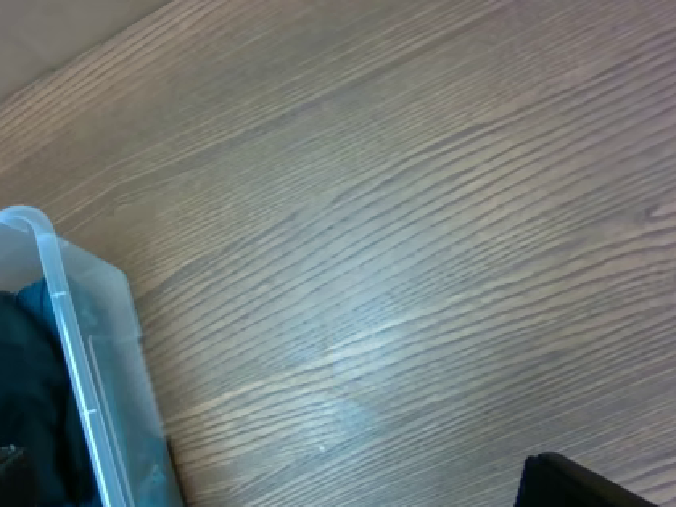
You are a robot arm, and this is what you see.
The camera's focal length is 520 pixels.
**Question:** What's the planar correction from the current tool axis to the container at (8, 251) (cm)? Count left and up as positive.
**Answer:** 20.4, -6.7

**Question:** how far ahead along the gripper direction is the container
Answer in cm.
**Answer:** 29.4

